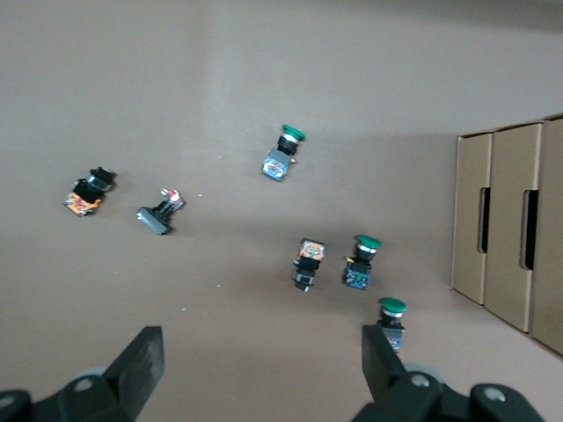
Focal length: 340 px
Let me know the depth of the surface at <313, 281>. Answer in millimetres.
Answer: 533
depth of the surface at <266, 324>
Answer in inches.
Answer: 21.4
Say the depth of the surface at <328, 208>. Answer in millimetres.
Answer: 527
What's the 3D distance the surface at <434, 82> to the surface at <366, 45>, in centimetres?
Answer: 11.7
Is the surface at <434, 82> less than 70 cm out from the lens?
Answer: Yes.
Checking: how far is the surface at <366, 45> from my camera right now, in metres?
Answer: 0.505
